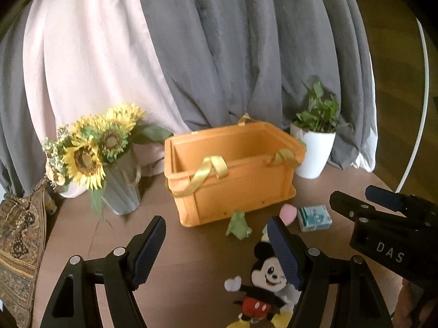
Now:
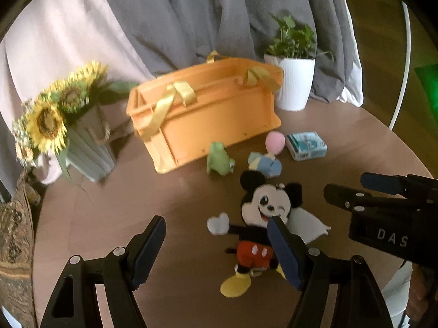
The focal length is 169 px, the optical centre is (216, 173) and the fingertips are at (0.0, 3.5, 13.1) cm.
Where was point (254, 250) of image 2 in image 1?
[256, 305]
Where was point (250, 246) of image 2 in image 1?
[254, 302]
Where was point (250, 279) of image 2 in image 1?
[249, 325]
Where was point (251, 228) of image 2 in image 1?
[257, 289]
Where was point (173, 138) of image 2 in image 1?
[202, 200]
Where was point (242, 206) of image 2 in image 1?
[252, 272]
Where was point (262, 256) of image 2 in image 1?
[262, 310]
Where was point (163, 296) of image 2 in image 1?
out of view
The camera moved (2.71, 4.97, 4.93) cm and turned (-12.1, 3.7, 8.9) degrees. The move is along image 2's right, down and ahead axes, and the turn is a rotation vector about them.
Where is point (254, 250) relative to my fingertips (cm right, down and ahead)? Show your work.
Same point in image 1: (256, 305)
Lens distortion: too large to triangulate
Depth ≈ 16.2 cm
Right of the camera ≈ 4.0 cm
Down from the camera ≈ 8.0 cm
Offset = (right, down, depth) − fingertips = (4.0, 8.0, 16.2) − (0.0, 3.5, 13.1) = (4.0, 4.5, 3.1) cm
If I closed now, would that point be between the fingertips? no
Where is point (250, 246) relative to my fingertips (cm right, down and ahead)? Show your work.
Same point in image 1: (254, 302)
Lens distortion: too large to triangulate
Depth ≈ 16.6 cm
Right of the camera ≈ 3.7 cm
Down from the camera ≈ 7.7 cm
Offset = (right, down, depth) − fingertips = (3.7, 7.7, 16.6) − (0.0, 3.5, 13.1) = (3.7, 4.2, 3.5) cm
If I closed now, would that point be between the fingertips? no
